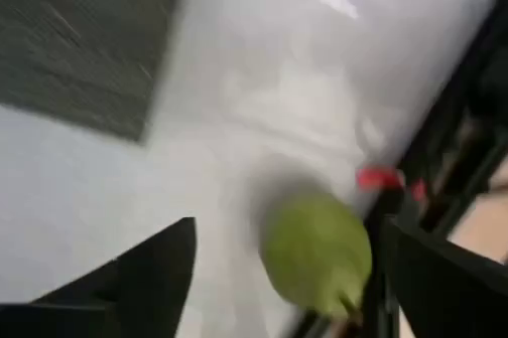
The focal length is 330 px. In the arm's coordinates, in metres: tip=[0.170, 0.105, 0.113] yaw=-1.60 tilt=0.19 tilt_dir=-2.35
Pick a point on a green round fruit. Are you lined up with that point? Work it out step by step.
Green round fruit: at (316, 249)
Where the gripper would land: (256, 121)
Gap right in the picture ≈ 0.030 m
Gap up in the picture ≈ -0.062 m
Picture right, in the arm's axes = (cos(yaw), sin(yaw)) = (cos(-1.60), sin(-1.60)) = (-0.029, -1.000)
Picture up, in the arm's axes = (-sin(yaw), cos(yaw)) = (1.000, -0.029)
Move = gap right · picture right + gap up · picture up = 0.030 · (-0.029, -1.000) + (-0.062) · (1.000, -0.029) = (-0.063, -0.028) m
New position = tip + move = (0.170, 0.105) + (-0.063, -0.028) = (0.107, 0.077) m
Length of the move = √((-0.063)² + (-0.028)²) = 0.069 m
Lined up (within 0.02 m)? 0.069 ≥ 0.02, so no
